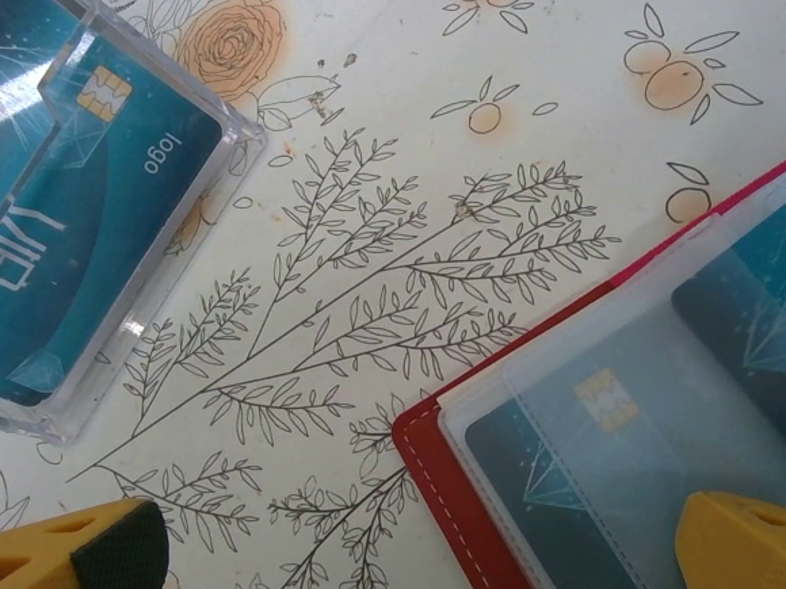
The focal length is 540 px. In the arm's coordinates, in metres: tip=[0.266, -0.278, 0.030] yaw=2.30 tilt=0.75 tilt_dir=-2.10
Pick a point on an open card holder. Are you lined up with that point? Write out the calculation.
Open card holder: at (458, 521)
Going straight down, the gripper lands at: (449, 513)
Gap right in the image ≈ 0.001 m
Gap up in the image ≈ -0.001 m
Image right, in the arm's axes = (cos(yaw), sin(yaw)) = (cos(2.30), sin(2.30)) = (-0.666, 0.746)
Image up, in the arm's axes = (-sin(yaw), cos(yaw)) = (-0.746, -0.666)
Move = gap right * image right + gap up * image up = 0.001 * (-0.666, 0.746) + (-0.001) * (-0.746, -0.666) = (0.000, 0.001) m
Target = tip + move = (0.266, -0.278) + (0.000, 0.001) = (0.266, -0.277) m
Length of the move = sqrt(0.000^2 + 0.001^2) = 0.001 m
Lined up (within 0.02 m)? 0.001 < 0.02, so yes
